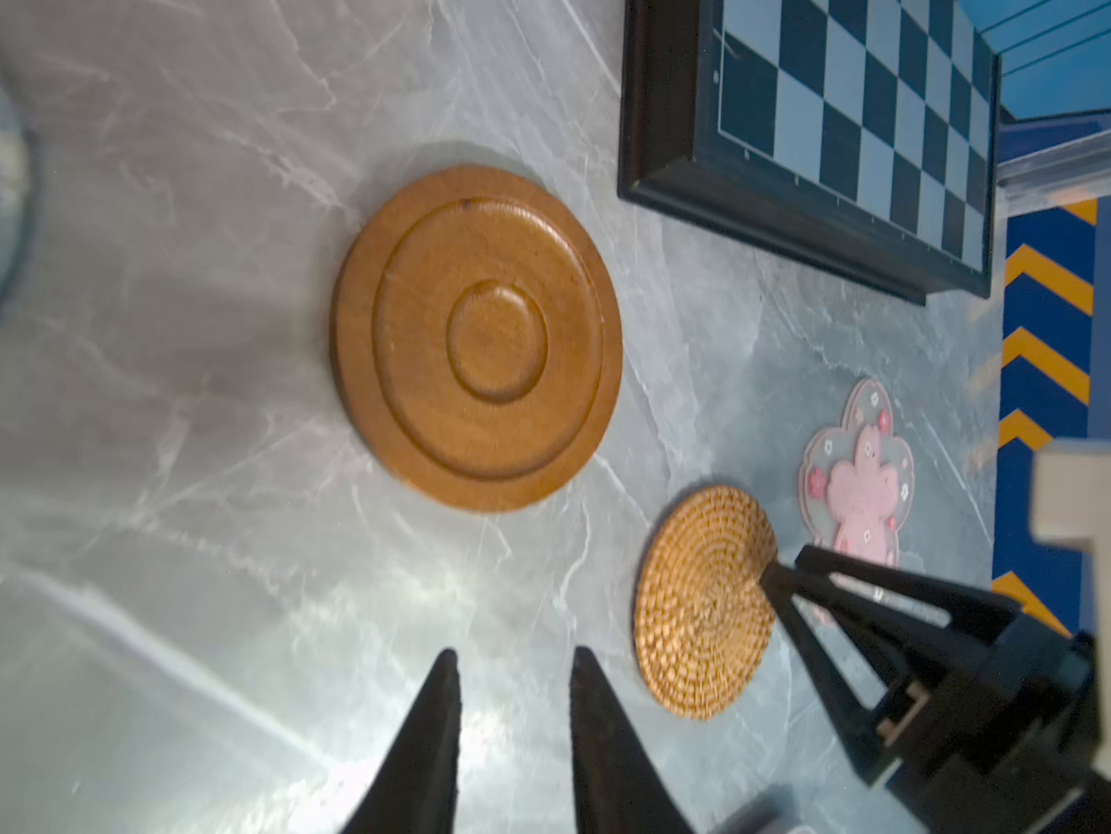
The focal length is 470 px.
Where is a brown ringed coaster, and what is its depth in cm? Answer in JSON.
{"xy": [474, 340], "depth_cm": 15.8}
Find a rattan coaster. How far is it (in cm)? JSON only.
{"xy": [701, 606], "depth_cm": 22.7}
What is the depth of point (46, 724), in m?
0.11
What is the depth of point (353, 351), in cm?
13.6
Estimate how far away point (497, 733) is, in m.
0.17
